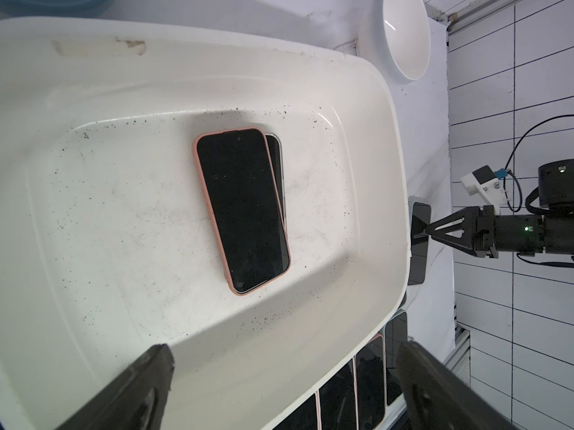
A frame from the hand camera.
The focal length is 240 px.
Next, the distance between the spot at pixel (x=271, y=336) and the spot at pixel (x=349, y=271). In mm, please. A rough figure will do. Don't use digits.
One hundred forty-three millimetres

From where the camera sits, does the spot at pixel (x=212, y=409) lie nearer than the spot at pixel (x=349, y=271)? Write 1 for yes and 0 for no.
1

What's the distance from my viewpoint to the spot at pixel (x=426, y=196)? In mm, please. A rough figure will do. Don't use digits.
Five hundred fifteen millimetres

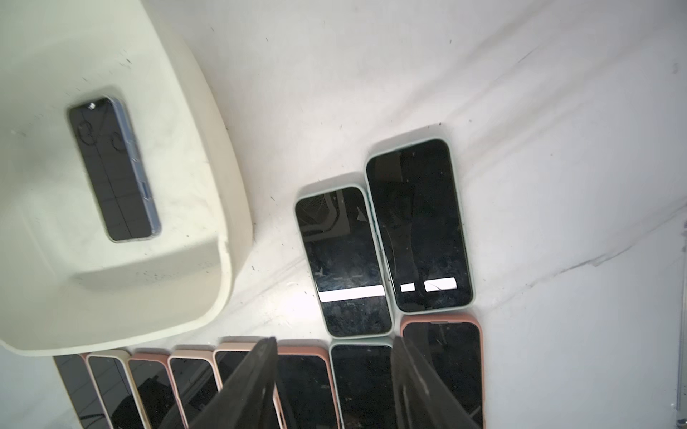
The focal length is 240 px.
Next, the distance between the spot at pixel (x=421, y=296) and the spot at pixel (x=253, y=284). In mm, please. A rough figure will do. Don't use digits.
One hundred eighty-one millimetres

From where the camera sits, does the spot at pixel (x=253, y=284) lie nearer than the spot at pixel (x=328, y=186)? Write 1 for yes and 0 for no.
0

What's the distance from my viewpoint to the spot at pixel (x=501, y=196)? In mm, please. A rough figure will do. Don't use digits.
Two hundred seven millimetres

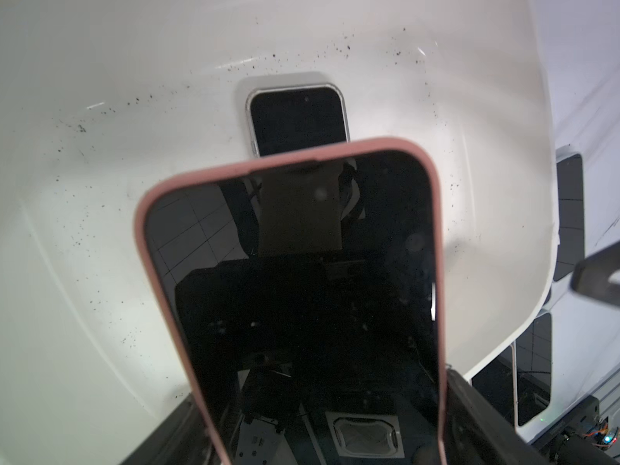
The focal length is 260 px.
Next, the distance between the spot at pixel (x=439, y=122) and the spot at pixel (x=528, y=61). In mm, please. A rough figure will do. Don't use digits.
Seventy-four millimetres

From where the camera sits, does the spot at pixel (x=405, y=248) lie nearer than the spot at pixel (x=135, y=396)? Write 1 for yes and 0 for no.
1

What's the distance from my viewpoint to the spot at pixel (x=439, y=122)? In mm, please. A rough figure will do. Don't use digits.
Two hundred forty-four millimetres

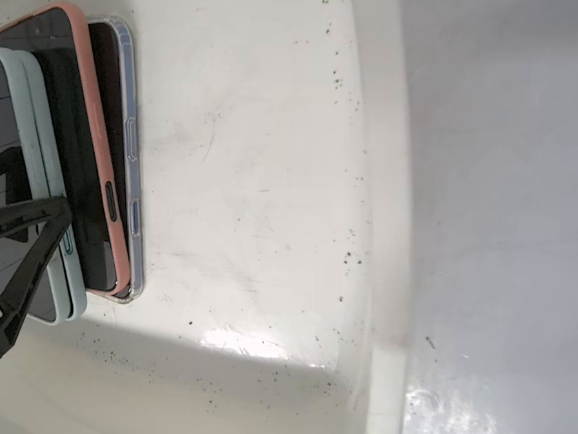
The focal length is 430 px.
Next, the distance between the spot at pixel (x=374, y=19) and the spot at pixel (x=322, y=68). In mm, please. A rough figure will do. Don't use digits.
Eighty-six millimetres

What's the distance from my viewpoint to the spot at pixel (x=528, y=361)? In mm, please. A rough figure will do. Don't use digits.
One hundred eighty-nine millimetres

